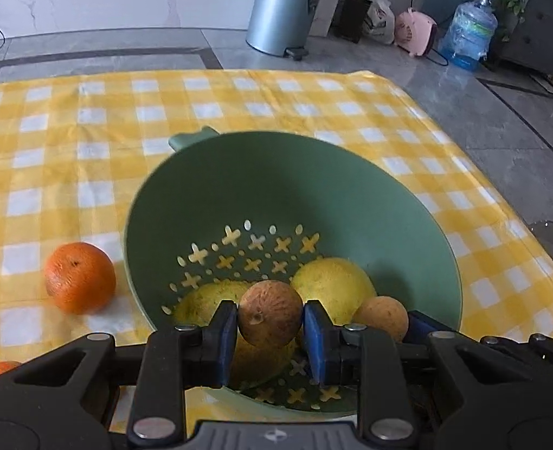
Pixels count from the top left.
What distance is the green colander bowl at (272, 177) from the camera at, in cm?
29.6 cm

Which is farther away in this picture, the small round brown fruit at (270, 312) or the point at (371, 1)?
The point at (371, 1)

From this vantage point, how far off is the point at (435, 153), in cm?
47.7 cm

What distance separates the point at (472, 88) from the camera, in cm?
191.7 cm

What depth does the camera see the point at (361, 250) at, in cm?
30.2 cm

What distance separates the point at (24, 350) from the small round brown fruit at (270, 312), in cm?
17.4 cm

